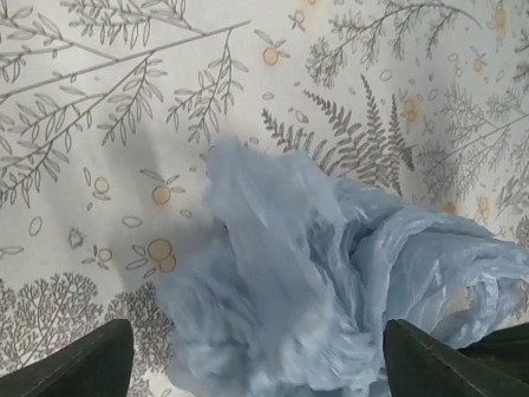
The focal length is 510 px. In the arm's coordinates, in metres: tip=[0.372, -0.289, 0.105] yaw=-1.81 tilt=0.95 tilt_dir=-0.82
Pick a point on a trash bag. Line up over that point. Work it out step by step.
Trash bag: at (337, 260)
Spot straight below the gripper: (163, 291)
Offset right in the image ≈ 0.056 m
Offset up in the image ≈ 0.013 m
Image right, in the arm's axes = (cos(yaw), sin(yaw)) = (cos(-1.81), sin(-1.81)) = (-0.237, -0.972)
Image up, in the arm's axes = (-sin(yaw), cos(yaw)) = (0.972, -0.237)
Move = offset right × image right + offset up × image up = 0.056 × (-0.237, -0.972) + 0.013 × (0.972, -0.237) = (-0.001, -0.058) m
New position = tip + move = (0.372, -0.289) + (-0.001, -0.058) = (0.371, -0.347) m
Length of the move = √((-0.001)² + (-0.058)²) = 0.058 m
Lined up to begin with (within 0.02 m)? 0.058 ≥ 0.02, so no
